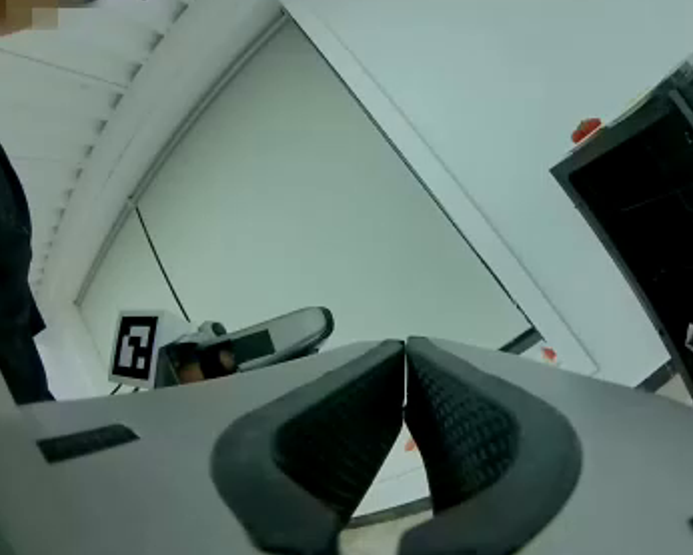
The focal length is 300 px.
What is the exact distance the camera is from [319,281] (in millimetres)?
1529

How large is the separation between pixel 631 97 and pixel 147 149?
8.660 feet

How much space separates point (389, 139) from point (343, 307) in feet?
2.67

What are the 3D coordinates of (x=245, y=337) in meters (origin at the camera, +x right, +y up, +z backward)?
(-0.081, -0.049, -0.254)

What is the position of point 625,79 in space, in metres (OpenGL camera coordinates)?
(0.989, 0.661, -0.631)

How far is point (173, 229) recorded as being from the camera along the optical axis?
6.360ft

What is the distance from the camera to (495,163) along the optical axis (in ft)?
3.10

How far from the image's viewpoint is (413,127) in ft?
3.42

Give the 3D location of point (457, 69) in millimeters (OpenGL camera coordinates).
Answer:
(401, 778, -908)

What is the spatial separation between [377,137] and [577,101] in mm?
844

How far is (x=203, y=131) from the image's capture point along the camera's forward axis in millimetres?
1675

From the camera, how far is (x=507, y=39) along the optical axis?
78.9cm

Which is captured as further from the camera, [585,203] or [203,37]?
[203,37]

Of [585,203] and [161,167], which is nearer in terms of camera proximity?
[585,203]

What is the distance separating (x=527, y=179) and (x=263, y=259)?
133.4 cm

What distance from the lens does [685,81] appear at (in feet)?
0.60

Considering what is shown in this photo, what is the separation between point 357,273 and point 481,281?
55.8 centimetres

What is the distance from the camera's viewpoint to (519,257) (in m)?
1.00

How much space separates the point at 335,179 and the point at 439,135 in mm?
543

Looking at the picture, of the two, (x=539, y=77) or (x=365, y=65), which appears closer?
(x=539, y=77)

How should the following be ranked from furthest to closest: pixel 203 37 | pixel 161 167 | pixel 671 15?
pixel 161 167, pixel 203 37, pixel 671 15

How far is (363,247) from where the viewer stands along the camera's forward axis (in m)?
1.38

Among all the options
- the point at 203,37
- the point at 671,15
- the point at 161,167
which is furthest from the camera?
the point at 161,167
